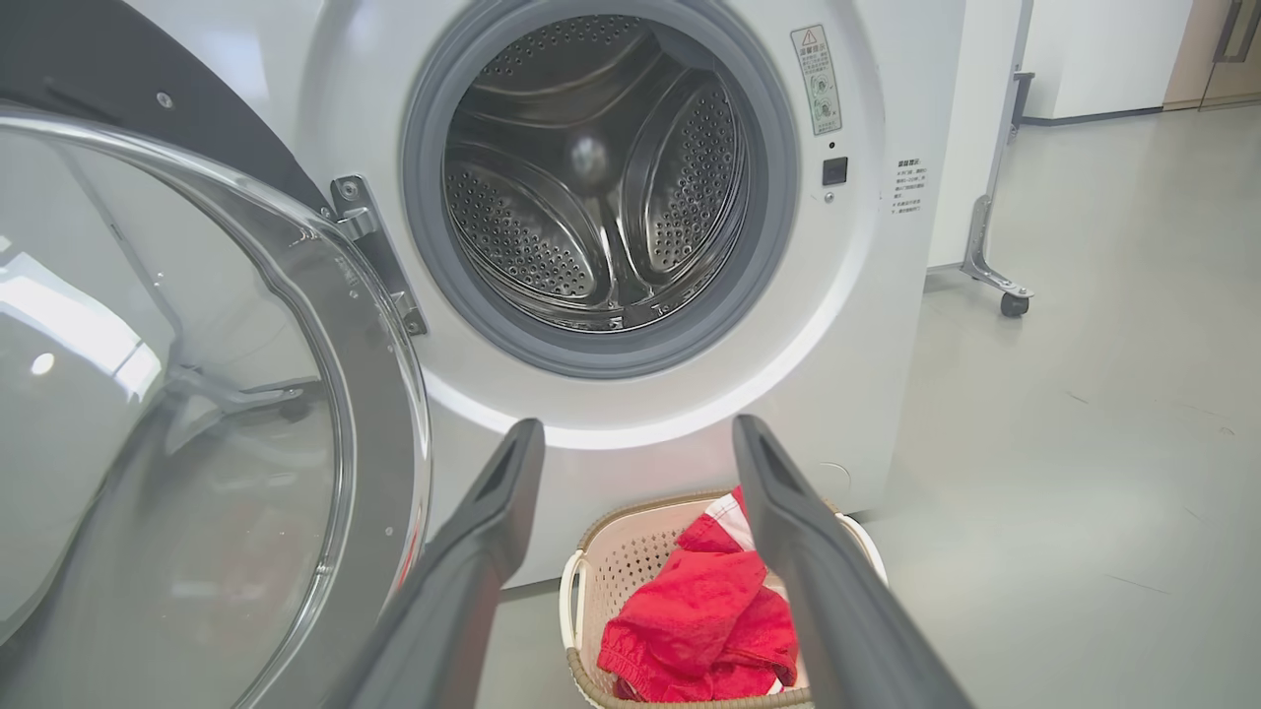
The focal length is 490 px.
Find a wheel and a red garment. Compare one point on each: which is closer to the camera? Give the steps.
Wheel: pixel (1013, 306), depth ~ 102.1 cm
Red garment: pixel (697, 646), depth ~ 41.0 cm
Comparison: 41.0 < 102.1
Answer: red garment
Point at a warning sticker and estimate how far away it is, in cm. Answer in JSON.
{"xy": [808, 37], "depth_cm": 34.9}
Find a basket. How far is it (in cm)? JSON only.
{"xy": [619, 557], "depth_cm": 52.6}
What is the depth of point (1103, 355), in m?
0.854
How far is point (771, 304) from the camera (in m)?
0.459
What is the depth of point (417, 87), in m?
0.339
